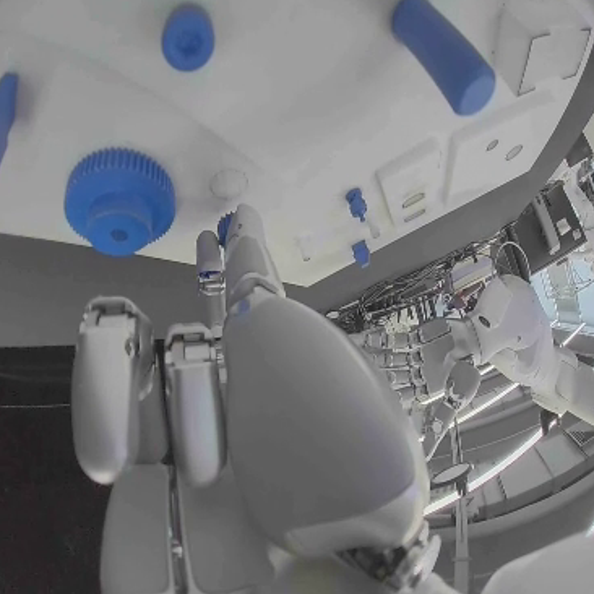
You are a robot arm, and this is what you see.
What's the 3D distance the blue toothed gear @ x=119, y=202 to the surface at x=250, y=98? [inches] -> ~2.8 inches
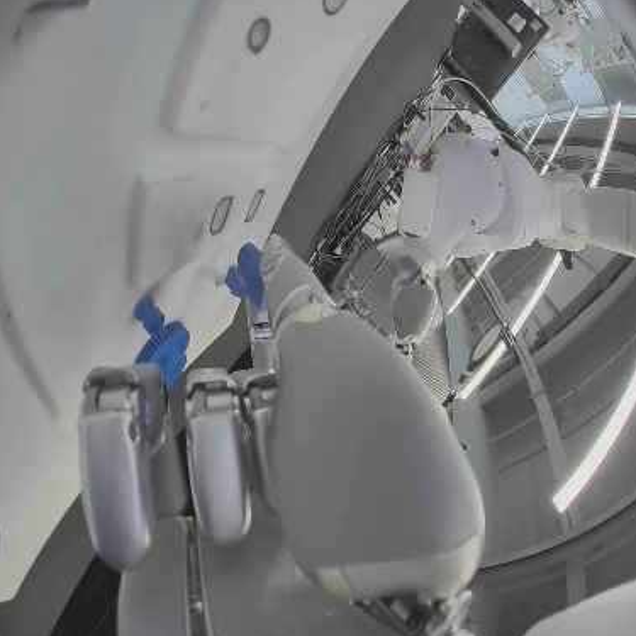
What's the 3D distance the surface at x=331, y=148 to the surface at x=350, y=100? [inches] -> ~2.4 inches
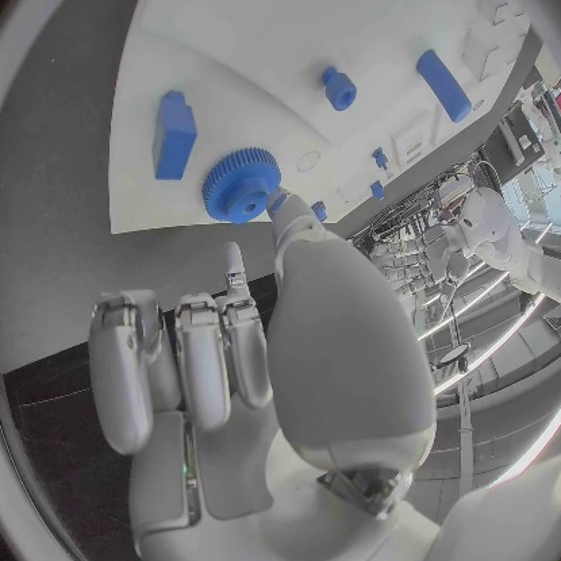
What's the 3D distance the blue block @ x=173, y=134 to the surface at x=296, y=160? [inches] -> ~4.4 inches
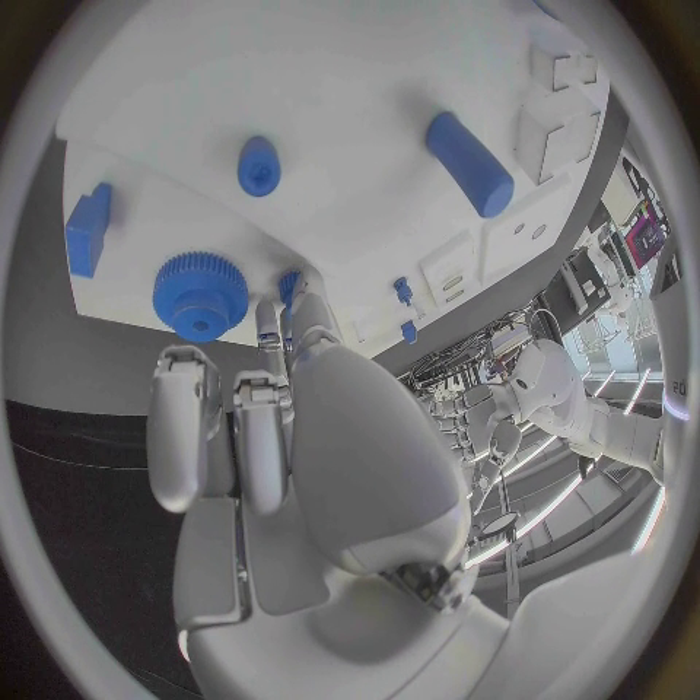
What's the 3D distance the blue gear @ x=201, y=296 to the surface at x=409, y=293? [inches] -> ~6.2 inches
